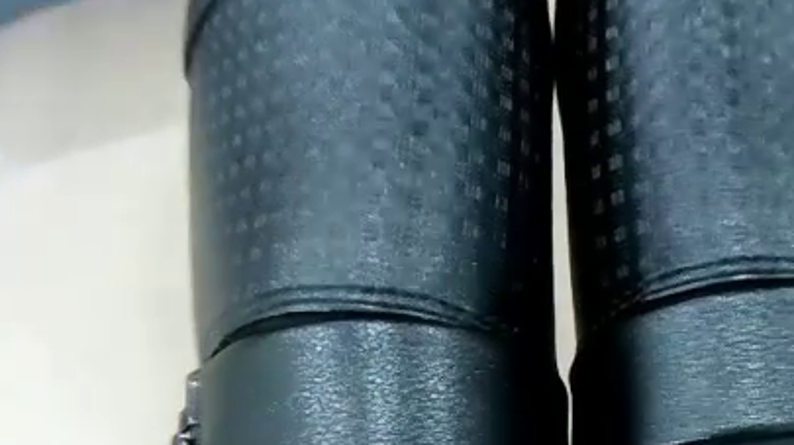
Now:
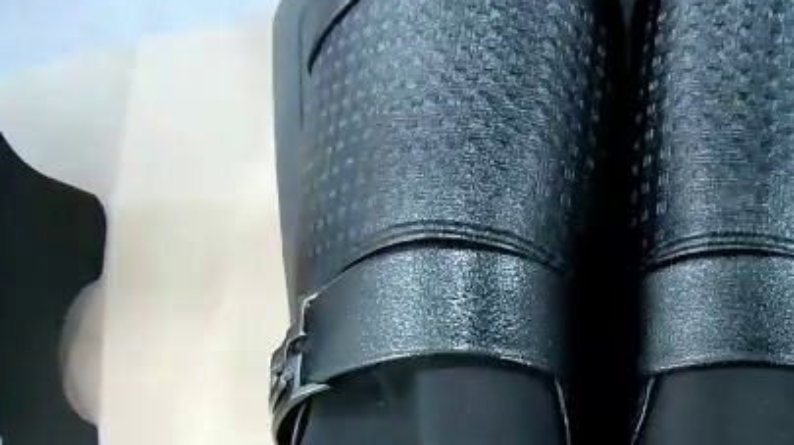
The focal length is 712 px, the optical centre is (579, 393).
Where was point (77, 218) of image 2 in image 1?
out of view
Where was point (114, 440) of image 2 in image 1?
out of view
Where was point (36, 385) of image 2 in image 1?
out of view
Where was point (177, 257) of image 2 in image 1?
out of view
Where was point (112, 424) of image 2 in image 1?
out of view
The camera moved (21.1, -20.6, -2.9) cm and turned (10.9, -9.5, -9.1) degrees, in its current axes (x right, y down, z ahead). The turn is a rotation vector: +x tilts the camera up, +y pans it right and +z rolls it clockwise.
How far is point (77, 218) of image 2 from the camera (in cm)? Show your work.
Same point in image 1: out of view, so can't triangulate
Depth by eye: about 29.3 cm
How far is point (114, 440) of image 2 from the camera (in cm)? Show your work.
Same point in image 1: out of view, so can't triangulate
Depth by eye: about 32.5 cm
